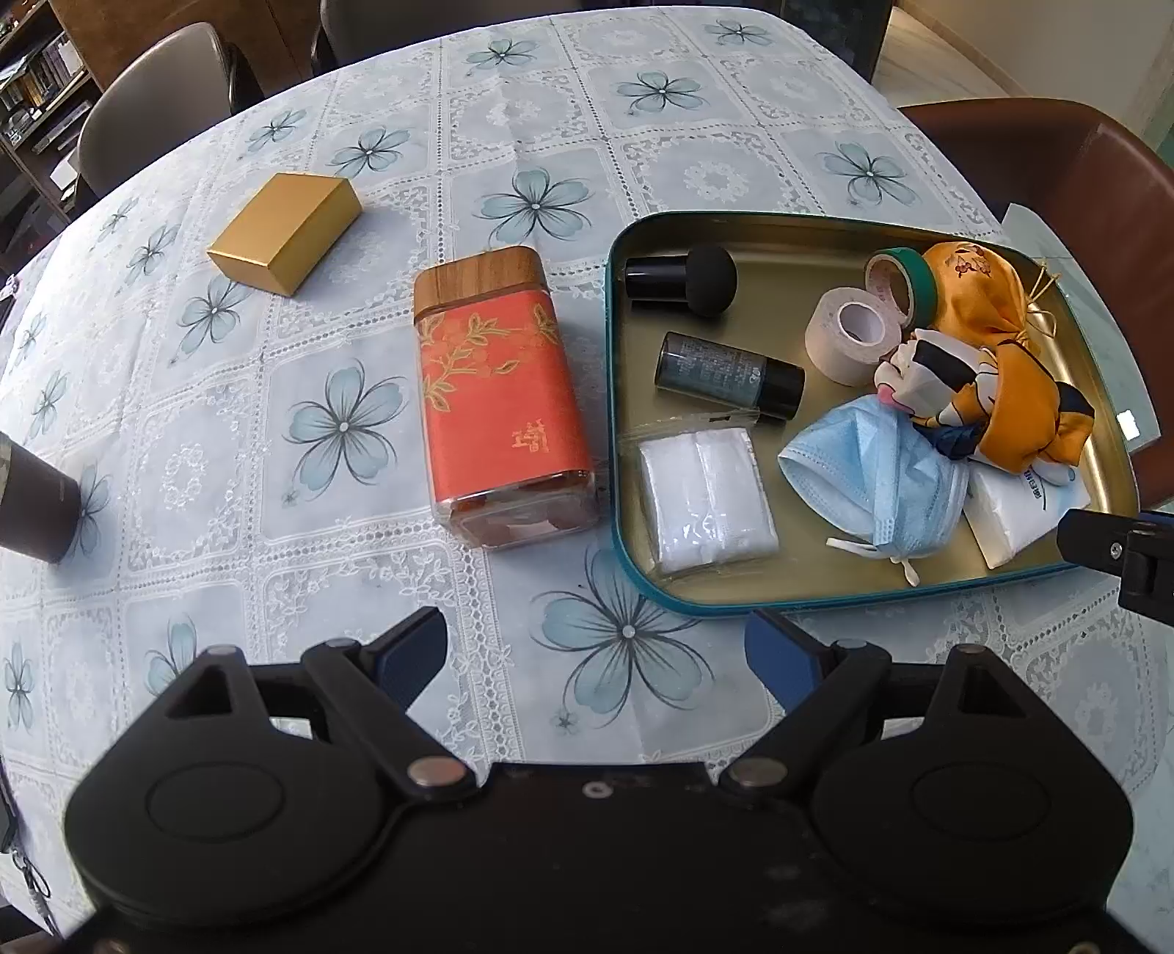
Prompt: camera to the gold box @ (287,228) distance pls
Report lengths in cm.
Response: It's 29.8 centimetres away.

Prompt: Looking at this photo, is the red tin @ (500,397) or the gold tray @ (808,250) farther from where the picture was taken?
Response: That would be the gold tray.

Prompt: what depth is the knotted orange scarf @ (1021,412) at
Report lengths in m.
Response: Close to 0.190 metres.

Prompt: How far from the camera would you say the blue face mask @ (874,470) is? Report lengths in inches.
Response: 8.8 inches.

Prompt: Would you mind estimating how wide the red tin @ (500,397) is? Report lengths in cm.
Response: I'd put it at 6.1 centimetres.

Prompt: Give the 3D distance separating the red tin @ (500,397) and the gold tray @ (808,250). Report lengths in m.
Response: ~0.214 metres

